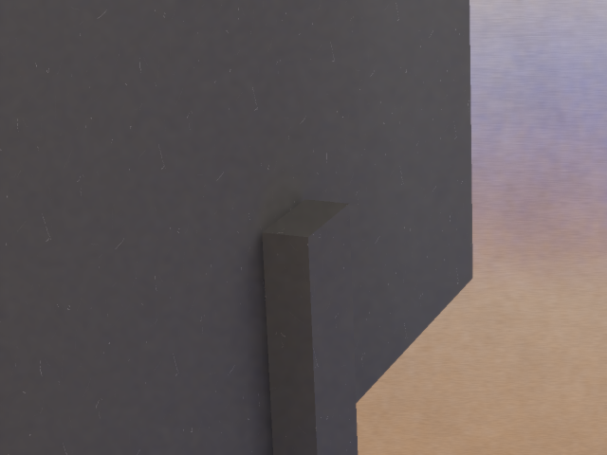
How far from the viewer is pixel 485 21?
156.5cm

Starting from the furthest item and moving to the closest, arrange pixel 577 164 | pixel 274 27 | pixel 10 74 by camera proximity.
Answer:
pixel 577 164
pixel 274 27
pixel 10 74

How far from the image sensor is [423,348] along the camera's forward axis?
1.672 m

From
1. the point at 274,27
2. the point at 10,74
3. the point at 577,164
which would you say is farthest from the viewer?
the point at 577,164

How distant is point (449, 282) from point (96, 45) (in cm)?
50.5

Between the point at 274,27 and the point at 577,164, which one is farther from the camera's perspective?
the point at 577,164

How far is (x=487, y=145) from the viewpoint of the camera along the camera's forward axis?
1.600m

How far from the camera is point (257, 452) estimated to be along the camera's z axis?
3.143ft

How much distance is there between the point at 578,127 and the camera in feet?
5.189

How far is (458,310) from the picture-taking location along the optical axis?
1.654m

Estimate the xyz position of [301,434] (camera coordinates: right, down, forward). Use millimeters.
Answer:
(-1, 107, 963)

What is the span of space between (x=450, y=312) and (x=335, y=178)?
65.2 cm

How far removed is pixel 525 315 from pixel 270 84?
2.494 ft

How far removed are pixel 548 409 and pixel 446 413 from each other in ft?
0.303

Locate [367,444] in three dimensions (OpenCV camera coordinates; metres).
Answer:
(0.059, 0.199, 1.712)

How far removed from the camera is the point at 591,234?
1611 mm

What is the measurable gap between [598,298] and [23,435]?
96.2 centimetres

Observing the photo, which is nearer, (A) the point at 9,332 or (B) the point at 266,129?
(A) the point at 9,332

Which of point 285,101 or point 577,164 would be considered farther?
point 577,164

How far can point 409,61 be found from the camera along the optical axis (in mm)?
1114

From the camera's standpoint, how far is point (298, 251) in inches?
36.57

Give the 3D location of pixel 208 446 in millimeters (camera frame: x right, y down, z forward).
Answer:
(-46, 106, 902)

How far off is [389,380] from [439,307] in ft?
1.591
